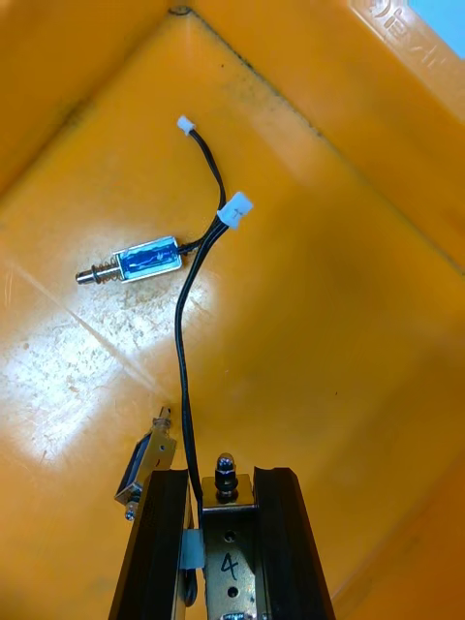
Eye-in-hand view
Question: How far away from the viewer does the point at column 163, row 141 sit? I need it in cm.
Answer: 18.8

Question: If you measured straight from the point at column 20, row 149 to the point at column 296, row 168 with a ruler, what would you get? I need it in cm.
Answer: 13.2

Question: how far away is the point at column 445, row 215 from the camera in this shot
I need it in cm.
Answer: 17.4

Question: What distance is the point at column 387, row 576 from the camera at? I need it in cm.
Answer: 19.3

